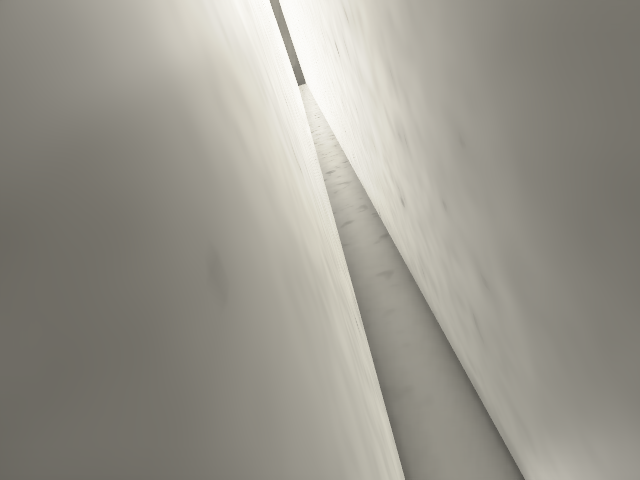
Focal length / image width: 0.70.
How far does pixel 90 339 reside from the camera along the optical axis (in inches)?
1.57

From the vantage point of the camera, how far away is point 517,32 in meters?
0.15

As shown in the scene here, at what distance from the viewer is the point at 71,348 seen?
3.7 centimetres

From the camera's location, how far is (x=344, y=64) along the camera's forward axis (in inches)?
27.74

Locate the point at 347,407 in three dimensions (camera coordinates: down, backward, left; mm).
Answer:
(71, -193, -12)

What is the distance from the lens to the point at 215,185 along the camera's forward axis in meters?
0.10

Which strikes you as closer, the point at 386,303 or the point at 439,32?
the point at 439,32

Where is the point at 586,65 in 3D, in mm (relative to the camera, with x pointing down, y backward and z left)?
(-48, -123, -73)

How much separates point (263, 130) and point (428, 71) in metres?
0.11

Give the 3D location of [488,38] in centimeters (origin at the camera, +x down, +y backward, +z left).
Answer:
(-7.9, -17.7, -6.6)

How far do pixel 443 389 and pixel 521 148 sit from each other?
392 mm

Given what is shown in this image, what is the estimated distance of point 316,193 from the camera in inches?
23.05

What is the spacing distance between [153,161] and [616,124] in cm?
11.7

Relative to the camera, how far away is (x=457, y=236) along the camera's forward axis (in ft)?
1.11

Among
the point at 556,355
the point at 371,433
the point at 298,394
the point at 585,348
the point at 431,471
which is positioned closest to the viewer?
the point at 298,394

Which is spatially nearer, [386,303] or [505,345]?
[505,345]

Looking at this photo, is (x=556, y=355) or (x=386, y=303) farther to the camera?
(x=386, y=303)

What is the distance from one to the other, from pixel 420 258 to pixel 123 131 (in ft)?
1.79

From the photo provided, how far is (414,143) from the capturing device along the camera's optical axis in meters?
0.38

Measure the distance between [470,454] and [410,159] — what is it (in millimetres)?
284

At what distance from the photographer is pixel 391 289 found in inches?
28.78

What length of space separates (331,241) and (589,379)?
0.38m

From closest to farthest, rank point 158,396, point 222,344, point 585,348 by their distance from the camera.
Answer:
1. point 158,396
2. point 222,344
3. point 585,348
